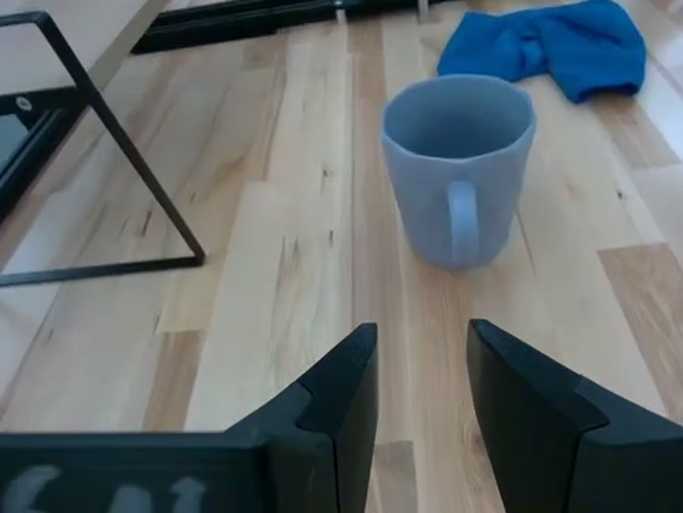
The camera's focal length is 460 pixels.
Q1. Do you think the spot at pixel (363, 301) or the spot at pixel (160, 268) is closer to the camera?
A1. the spot at pixel (363, 301)

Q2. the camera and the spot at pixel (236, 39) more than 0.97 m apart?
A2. no

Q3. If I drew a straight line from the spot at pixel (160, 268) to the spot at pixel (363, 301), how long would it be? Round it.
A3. 0.16 m

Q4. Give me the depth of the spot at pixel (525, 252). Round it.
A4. 0.31 m

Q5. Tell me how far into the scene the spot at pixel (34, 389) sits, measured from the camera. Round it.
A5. 0.31 m

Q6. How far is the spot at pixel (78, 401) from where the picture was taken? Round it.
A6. 0.30 m

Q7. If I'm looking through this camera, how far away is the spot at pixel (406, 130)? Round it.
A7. 0.29 m

